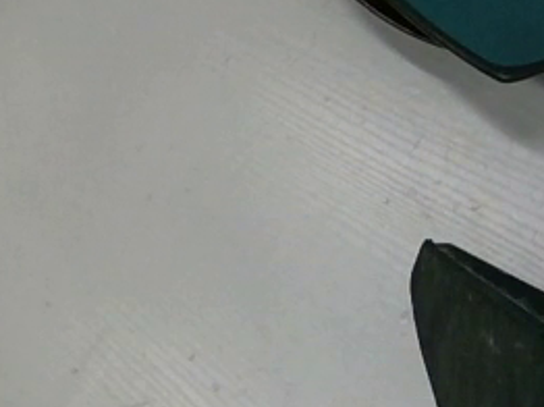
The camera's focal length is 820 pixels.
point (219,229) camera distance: 37 cm
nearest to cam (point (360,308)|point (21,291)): Point (360,308)
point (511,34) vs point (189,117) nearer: Point (511,34)
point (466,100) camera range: 34 cm
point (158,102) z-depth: 39 cm
